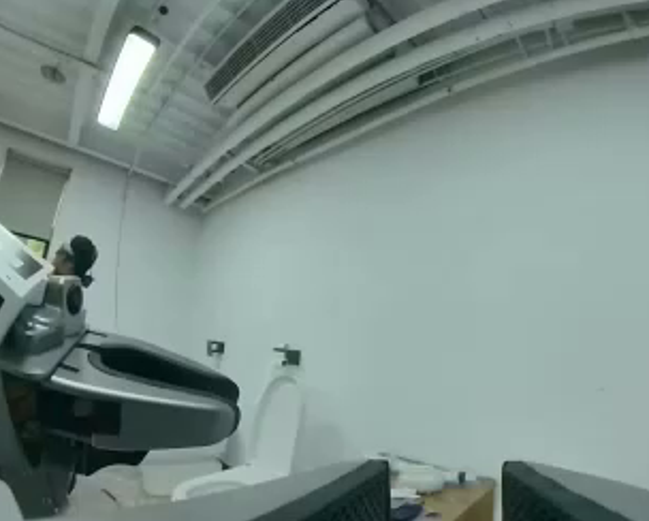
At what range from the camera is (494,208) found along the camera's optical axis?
1.29m

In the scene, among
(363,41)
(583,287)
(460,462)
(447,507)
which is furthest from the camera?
(363,41)

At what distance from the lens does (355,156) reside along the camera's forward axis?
85.58 inches

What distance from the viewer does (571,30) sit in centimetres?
105.9

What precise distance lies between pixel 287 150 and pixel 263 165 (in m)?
0.34

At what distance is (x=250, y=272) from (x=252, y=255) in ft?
0.49

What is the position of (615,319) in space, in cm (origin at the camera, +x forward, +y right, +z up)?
(78.7, 97.2, -17.7)

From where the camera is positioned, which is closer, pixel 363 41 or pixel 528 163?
pixel 528 163

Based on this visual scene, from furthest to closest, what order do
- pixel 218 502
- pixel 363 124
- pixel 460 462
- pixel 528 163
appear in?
pixel 363 124 → pixel 528 163 → pixel 460 462 → pixel 218 502

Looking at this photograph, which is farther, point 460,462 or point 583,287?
point 460,462

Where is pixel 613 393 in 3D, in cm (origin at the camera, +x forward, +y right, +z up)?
(71.9, 93.2, -43.5)

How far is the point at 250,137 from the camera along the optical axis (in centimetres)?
265.5

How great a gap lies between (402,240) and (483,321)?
63.3 centimetres

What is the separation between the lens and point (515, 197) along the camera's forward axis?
1.22 m

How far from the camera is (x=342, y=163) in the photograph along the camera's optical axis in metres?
2.26

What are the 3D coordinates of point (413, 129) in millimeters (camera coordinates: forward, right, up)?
(1837, 479, 786)

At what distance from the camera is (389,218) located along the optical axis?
176.5 cm

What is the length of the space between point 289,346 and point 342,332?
0.46 metres

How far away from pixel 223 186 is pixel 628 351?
12.334ft

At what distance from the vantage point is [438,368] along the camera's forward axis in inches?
50.58

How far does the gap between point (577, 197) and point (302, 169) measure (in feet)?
6.73

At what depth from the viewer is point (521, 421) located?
37.00 inches

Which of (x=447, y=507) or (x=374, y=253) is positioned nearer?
(x=447, y=507)
